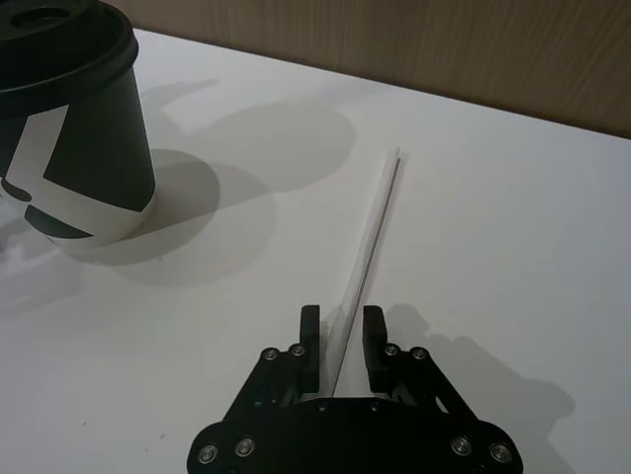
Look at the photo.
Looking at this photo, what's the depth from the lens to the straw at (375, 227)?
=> Around 22.4 centimetres
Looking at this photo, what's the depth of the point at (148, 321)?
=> Around 18.0 centimetres
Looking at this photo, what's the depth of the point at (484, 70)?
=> Around 29.4 centimetres
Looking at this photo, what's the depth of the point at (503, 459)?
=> Around 9.6 centimetres
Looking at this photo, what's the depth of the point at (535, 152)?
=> Around 27.5 centimetres
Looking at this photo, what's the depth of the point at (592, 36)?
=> Around 25.4 centimetres
